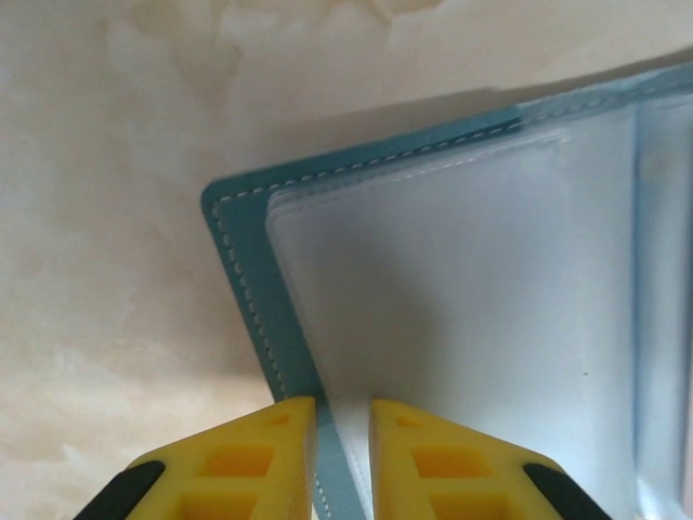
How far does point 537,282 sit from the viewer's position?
85 mm

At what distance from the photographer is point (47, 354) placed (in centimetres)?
10.9

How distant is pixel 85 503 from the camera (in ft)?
0.427

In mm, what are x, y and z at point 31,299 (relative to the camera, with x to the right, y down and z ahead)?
(-75, 9, 102)

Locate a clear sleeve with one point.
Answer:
(455, 325)

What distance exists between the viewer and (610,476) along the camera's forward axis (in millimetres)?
101

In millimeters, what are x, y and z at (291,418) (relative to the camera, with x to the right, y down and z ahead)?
(-9, 29, 79)

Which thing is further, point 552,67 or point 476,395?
point 476,395

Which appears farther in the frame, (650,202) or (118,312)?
(118,312)

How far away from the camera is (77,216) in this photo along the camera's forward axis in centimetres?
9.3

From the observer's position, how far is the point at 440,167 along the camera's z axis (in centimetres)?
7.8

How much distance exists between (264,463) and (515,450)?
4.1cm

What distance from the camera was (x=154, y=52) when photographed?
0.256 feet

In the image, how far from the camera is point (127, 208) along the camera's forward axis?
9.1cm

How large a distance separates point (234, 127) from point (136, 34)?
0.024 meters

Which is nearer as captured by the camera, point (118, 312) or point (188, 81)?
point (188, 81)

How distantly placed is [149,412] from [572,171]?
115 mm

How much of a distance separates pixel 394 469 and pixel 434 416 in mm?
20
